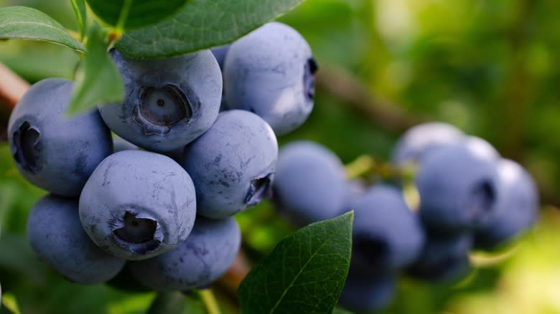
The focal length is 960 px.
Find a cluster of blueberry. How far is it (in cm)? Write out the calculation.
Location: (168, 164)
Edges: (32, 244), (314, 63)
Span in pixels = √((314 - 32)² + (244 - 63)²) = 335 px
Physical span ≈ 4.6 cm
Depth = focal length · physical span / span in pixels = 960 · 4.6 / 335 = 13.2 cm
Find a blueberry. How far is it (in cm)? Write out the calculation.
Location: (165, 100)
Edges: (108, 124), (221, 77)
Span in pixels = √((221 - 108)² + (124 - 77)²) = 122 px
Physical span ≈ 1.6 cm
Depth = focal length · physical span / span in pixels = 960 · 1.6 / 122 = 12.6 cm
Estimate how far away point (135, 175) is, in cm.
12.5
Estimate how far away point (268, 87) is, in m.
0.144
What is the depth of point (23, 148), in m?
0.134
